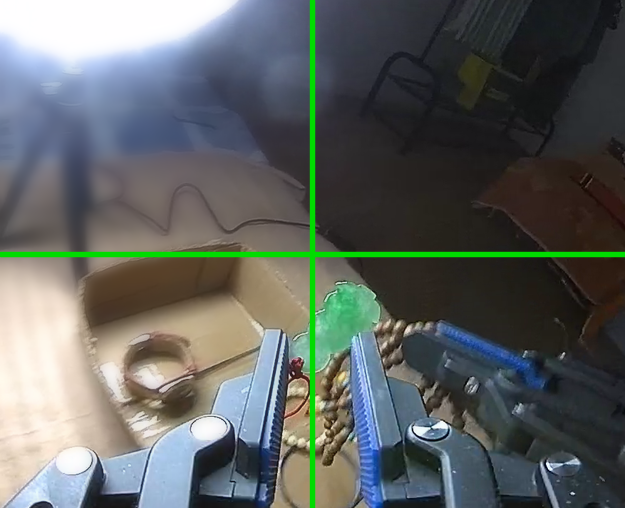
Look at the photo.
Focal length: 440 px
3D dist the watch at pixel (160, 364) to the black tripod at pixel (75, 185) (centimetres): 16
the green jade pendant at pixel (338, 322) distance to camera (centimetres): 13
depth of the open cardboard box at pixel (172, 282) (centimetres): 38
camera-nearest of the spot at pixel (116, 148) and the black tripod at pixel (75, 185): black tripod at pixel (75, 185)
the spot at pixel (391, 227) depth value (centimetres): 136
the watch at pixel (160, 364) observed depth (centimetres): 34
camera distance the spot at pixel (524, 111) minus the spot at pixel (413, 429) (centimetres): 214
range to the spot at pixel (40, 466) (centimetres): 24
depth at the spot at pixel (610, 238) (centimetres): 131
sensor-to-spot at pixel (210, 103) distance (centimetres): 78
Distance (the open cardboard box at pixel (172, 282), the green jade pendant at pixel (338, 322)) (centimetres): 29
